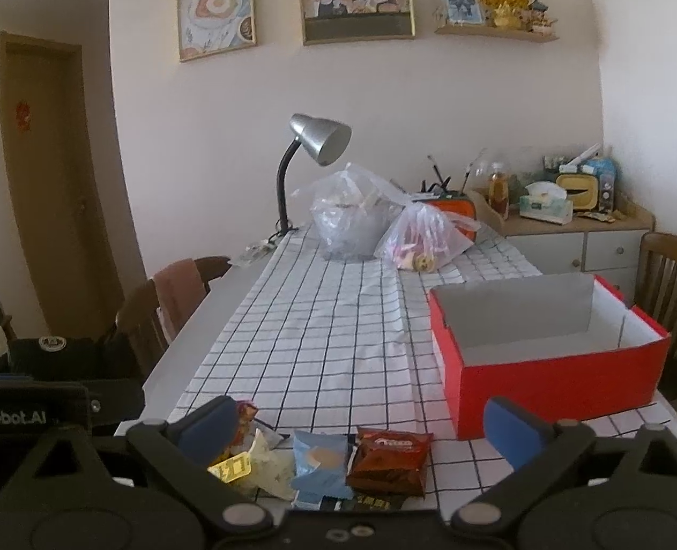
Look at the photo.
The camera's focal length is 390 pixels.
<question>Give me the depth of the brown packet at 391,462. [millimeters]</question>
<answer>352 mm</answer>
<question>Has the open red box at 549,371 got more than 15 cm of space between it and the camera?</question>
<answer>yes</answer>
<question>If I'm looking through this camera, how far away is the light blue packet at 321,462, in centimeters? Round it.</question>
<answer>35 cm</answer>
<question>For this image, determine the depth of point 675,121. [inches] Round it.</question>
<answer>33 in</answer>
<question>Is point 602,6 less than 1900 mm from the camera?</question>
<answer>yes</answer>
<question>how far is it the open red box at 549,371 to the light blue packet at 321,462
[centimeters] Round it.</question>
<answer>25 cm</answer>
